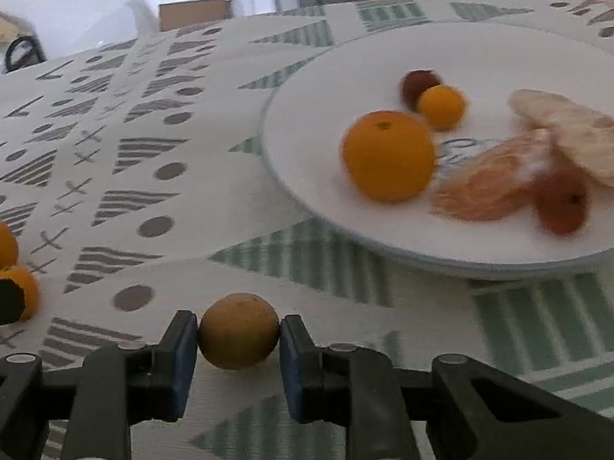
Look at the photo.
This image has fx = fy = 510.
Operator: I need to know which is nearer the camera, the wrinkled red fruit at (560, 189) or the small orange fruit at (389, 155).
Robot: wrinkled red fruit
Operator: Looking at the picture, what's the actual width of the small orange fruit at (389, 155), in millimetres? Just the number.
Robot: 41
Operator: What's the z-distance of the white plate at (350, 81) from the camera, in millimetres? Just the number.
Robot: 277
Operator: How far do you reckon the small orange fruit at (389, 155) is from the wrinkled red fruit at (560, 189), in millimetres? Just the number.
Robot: 73
